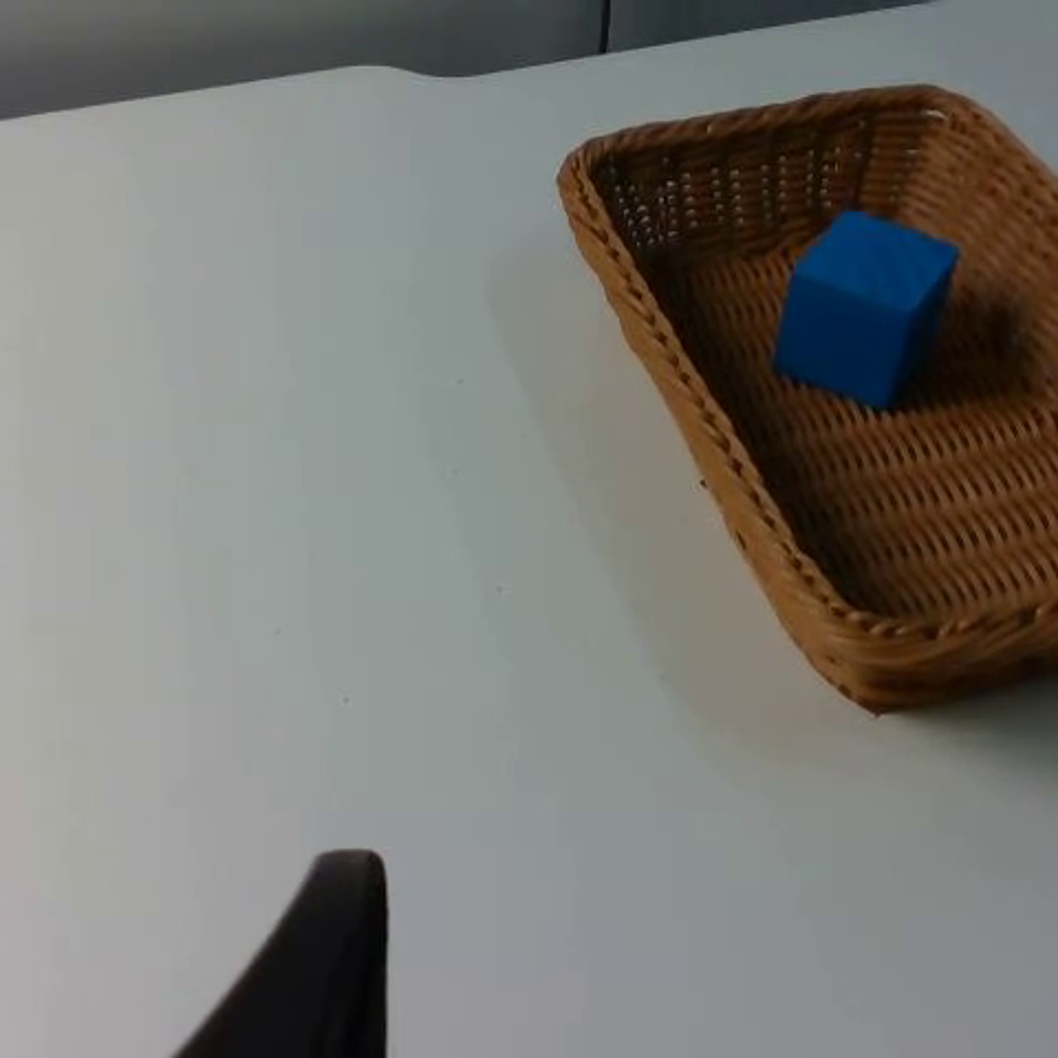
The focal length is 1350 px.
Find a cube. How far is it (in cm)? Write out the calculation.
Pixel: (867, 296)
Endpoints: (834, 392), (891, 222)
Size in the image = √((891 - 834)² + (392 - 222)²) = 179 px
Actual size ≈ 7.1 cm
Depth = focal length × actual size / size in the image = 1350 × 7.1 / 179 = 53.5 cm
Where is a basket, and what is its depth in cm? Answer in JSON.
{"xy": [944, 545], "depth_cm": 51.4}
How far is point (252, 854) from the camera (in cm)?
44.6
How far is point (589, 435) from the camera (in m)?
0.57
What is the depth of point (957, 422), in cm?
55.6
